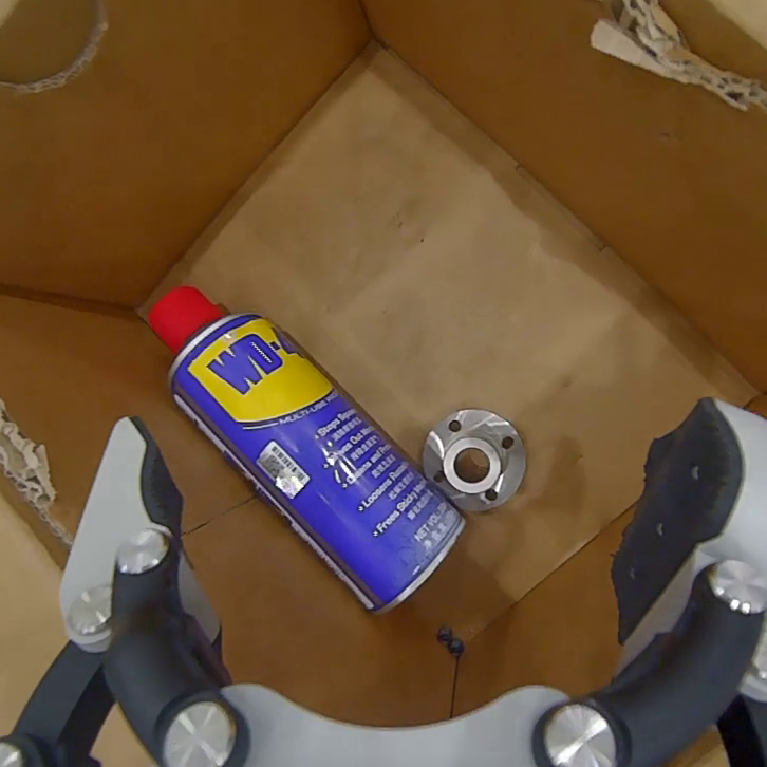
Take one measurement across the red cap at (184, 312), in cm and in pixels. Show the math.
Physical size ≈ 3.2 cm
Edge pixels: (156, 334), (206, 296)
Size in pixels = √((206 - 156)² + (334 - 296)²) = 63 px
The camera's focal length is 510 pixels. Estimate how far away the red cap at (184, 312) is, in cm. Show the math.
Distance from the camera = focal length × physical size / size in pixels = 510 × 3.2 / 63 = 25.9 cm
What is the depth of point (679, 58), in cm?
12.4
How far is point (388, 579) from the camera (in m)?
0.226
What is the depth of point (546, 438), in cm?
27.5
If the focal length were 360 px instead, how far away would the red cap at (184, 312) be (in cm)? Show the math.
Distance from the camera = focal length × physical size / size in pixels = 360 × 3.2 / 63 = 18.3 cm
